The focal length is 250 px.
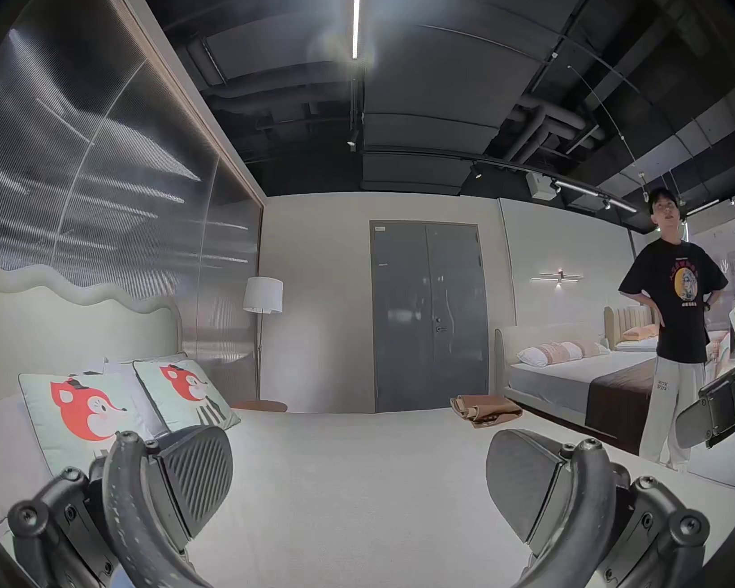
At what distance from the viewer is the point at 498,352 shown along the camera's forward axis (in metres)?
2.862

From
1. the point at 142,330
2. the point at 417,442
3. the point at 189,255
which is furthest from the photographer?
the point at 189,255

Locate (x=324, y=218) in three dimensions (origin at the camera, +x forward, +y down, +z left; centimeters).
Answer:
(311.5, -96.6, 53.6)

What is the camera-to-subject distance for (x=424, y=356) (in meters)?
2.898

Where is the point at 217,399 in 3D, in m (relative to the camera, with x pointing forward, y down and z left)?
(0.965, 0.474, 0.686)

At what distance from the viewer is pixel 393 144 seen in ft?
7.699

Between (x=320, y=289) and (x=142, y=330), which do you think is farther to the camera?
(x=320, y=289)

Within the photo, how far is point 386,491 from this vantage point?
1.756 feet

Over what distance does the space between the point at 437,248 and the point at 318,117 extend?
2.319 m

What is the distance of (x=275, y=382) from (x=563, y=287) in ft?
13.675

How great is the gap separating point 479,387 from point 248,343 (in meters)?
2.803

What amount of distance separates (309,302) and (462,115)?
8.314 feet

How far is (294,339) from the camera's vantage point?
111.59 inches

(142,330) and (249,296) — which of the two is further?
(249,296)

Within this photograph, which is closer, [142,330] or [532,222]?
[142,330]

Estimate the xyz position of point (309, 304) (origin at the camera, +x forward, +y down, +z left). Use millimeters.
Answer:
(2916, 119, 680)

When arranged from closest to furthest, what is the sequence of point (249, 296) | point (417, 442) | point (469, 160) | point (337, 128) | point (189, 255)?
point (417, 442) < point (189, 255) < point (249, 296) < point (469, 160) < point (337, 128)

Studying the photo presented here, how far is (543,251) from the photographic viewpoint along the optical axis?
3.166m

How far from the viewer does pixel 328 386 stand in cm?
276.5

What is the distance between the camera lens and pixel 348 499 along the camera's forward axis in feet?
1.633

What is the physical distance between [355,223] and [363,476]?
9.408 feet

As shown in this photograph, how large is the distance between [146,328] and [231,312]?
47.66 inches

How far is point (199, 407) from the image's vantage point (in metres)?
0.822
